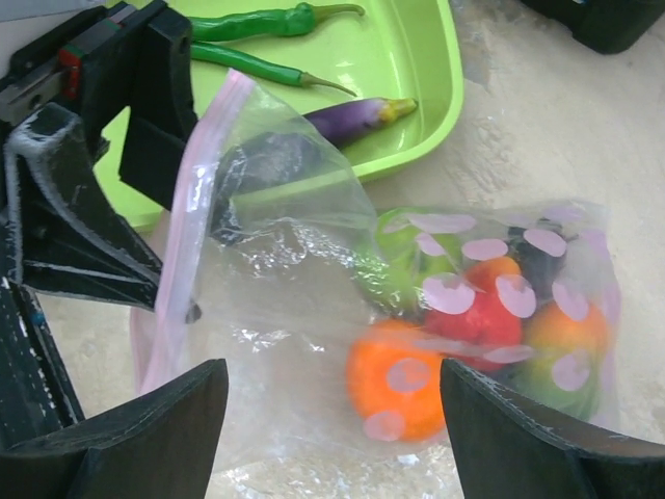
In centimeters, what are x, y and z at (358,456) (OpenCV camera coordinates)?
(2.0, 15.8, 33.9)

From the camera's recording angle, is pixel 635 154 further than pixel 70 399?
Yes

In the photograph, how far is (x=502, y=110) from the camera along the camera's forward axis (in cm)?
40.2

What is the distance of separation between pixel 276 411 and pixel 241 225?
0.589ft

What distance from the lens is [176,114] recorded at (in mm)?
216

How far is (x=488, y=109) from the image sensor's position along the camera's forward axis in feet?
1.324

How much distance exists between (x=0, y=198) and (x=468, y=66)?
1.247 feet

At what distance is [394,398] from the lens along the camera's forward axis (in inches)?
11.49

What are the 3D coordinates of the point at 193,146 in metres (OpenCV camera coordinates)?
(-0.062, -0.046, 0.202)

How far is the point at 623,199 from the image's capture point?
37.8cm

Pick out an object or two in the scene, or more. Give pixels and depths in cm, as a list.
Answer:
- eggplant (358, 116): 36.6 cm

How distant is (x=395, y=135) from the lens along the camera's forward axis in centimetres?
39.5

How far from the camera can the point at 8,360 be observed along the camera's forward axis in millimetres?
366

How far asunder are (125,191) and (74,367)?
5.99 inches

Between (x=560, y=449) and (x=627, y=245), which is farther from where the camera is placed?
(x=627, y=245)

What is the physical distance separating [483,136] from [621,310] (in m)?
0.183

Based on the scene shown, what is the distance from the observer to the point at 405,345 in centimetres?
28.6

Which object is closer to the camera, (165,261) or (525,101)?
(165,261)
